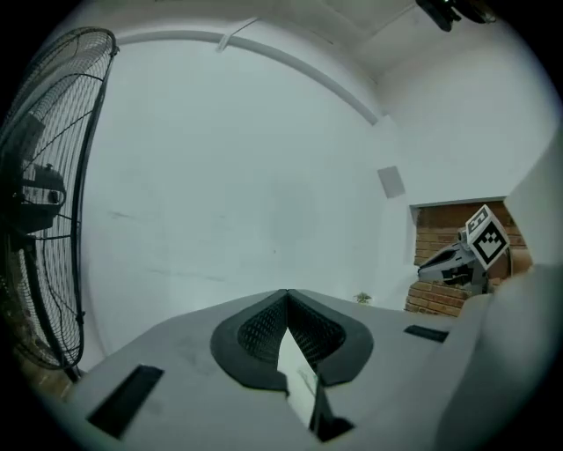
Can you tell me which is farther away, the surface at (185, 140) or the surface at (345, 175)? The surface at (345, 175).
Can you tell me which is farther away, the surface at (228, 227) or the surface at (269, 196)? The surface at (269, 196).
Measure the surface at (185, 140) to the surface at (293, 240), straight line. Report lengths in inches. 20 inches.
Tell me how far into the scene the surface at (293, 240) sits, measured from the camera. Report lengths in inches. 19 inches.
